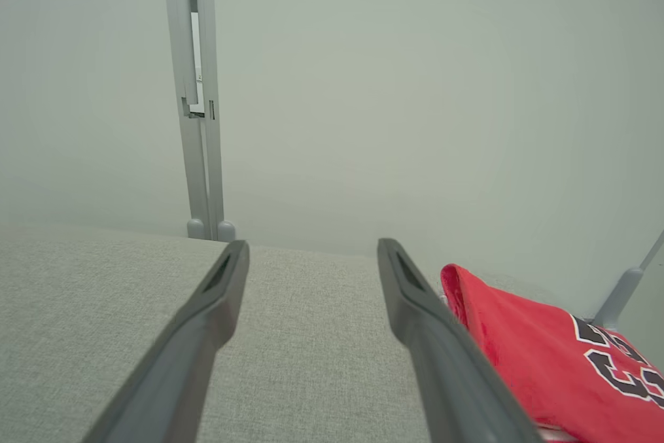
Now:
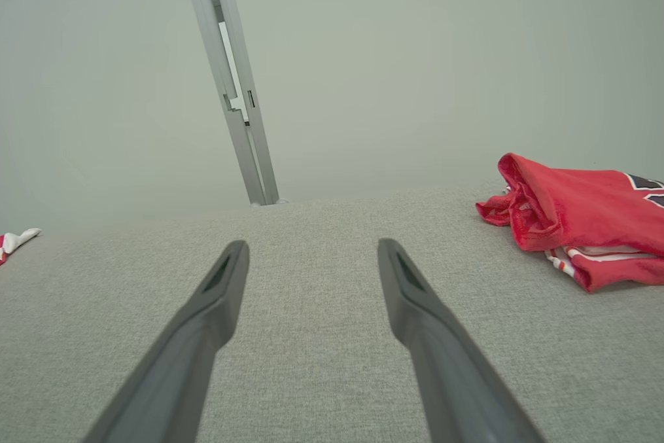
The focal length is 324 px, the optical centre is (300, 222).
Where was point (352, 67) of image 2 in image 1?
[326, 103]
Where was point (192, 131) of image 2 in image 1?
[140, 126]
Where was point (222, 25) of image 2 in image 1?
[194, 17]
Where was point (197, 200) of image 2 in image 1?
[133, 200]
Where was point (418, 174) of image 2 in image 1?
[372, 227]
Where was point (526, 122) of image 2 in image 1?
[488, 202]
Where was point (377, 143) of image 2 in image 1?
[336, 187]
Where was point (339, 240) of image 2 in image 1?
[243, 323]
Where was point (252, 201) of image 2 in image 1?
[193, 216]
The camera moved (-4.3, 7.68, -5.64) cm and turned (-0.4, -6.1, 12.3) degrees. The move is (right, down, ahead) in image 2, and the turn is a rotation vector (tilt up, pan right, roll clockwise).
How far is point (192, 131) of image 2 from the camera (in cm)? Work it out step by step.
Match in image 1: (140, 126)
Lens distortion: small
Without the rotation = (140, 126) rotated by (0.4, 6.1, -12.3) degrees = (165, 159)
Disparity in y = 159 - 131 = 28 px
Pixels from centre = 159 - 222 = -63 px
Depth = (focal length * move down - pixels from centre * move ahead) / disparity = (324 * 7.68 - (-63) * (-5.64)) / 28 = (2488.32 - 355.32) / 28 = 2133 / 28 = 76.2 cm
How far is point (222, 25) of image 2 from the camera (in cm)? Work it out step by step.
Match in image 1: (194, 17)
Lens distortion: small
Without the rotation = (194, 17) rotated by (0.4, 6.1, -12.3) degrees = (191, 44)
Disparity in x = 191 - 222 = -31 px
Pixels from centre = 191 - 300 = -109 px
Depth = (focal length * move right - pixels from centre * move ahead) / disparity = (324 * (-4.3) - (-109) * (-5.64)) / (-31) = (-1393.2 - 614.76) / (-31) = -2007.96 / (-31) = 64.8 cm
